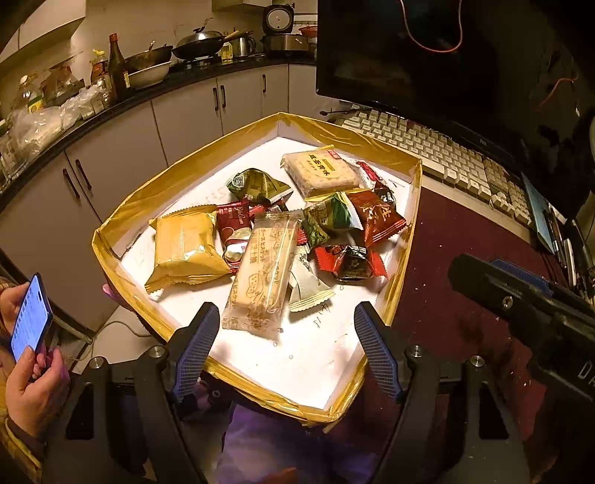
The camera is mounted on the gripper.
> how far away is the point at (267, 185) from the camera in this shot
~21.3 centimetres
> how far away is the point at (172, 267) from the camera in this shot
~14.9 centimetres
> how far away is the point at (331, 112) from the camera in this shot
~36.7 centimetres
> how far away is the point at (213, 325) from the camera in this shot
~10.3 centimetres
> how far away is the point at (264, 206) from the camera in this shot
~21.0 centimetres
